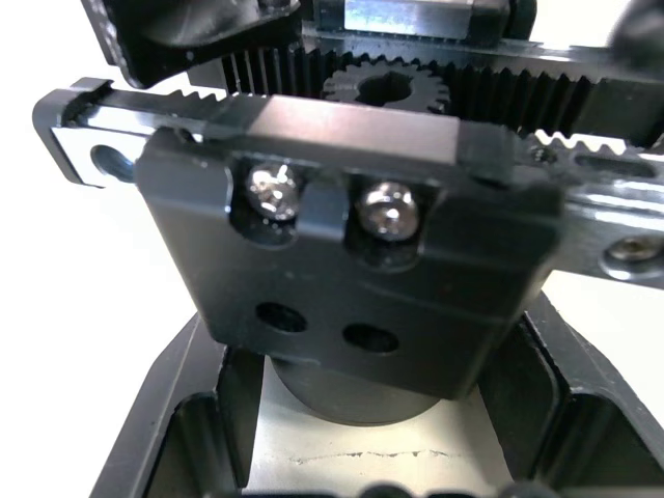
Q1. When you look at this photo, can you tell me which of the two, the spot at pixel (84, 119) or the spot at pixel (44, 417), is positioned farther away from the camera that took it?
A1. The spot at pixel (44, 417) is further away.

Q2. Out of the spot at pixel (276, 346) and the spot at pixel (66, 335), which one is the farther away?
A2. The spot at pixel (66, 335).

Q3. The spot at pixel (27, 284) closer than 3 in to the lens? True or false?
A3. False.

Q4. Tell me the distance between the camera and the spot at pixel (199, 363).
A4. Looks like 2.5 in.

Q5. I need the actual distance from the spot at pixel (199, 363) to the spot at pixel (267, 416), not the on-screen one.
A5. About 1.2 in apart.

